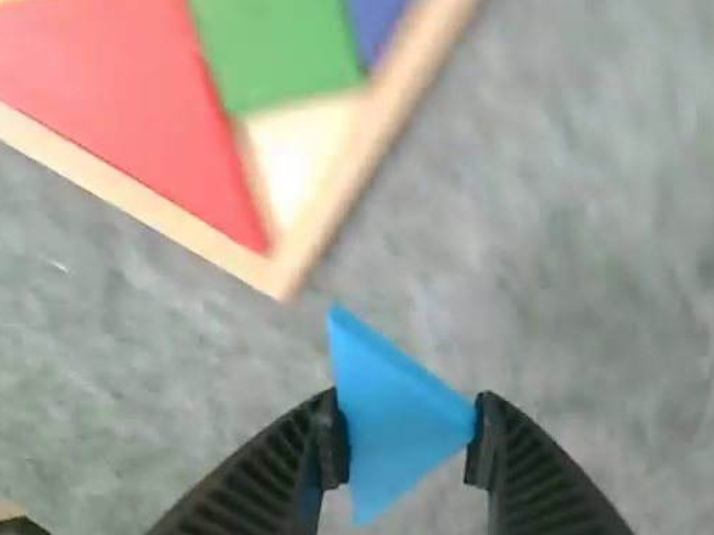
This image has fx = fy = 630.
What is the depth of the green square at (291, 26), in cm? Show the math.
Physical span ≈ 3.8 cm
Opposite edges: (203, 48), (344, 13)
Span in pixels = √((344 - 203)² + (48 - 13)²) = 145 px
Distance from the camera = focal length · physical span / span in pixels = 630 · 3.8 / 145 = 16.5 cm
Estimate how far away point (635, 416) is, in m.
0.22
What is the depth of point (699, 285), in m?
0.21
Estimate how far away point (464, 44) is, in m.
0.17
